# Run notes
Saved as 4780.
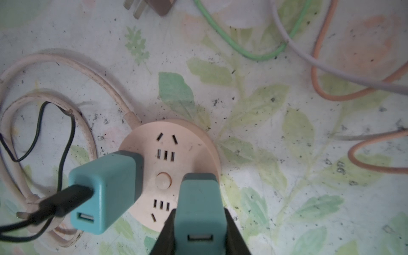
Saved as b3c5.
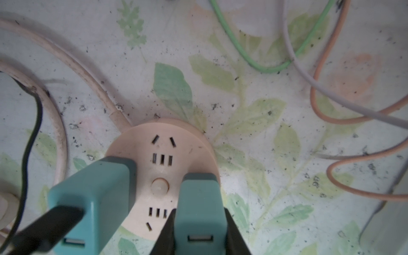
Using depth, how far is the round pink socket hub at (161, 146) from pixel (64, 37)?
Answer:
About 12.5cm apart.
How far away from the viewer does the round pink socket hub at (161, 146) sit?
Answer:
That's 11.0cm.
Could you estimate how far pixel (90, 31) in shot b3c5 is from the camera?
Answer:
About 12.3cm.
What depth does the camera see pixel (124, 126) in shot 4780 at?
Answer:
I'd estimate 15.9cm.
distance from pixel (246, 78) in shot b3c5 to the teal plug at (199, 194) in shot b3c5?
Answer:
Somewhere around 10.1cm.
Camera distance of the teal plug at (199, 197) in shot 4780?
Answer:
Estimated at 8.1cm.
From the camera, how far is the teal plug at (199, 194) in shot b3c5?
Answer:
Approximately 8.4cm.
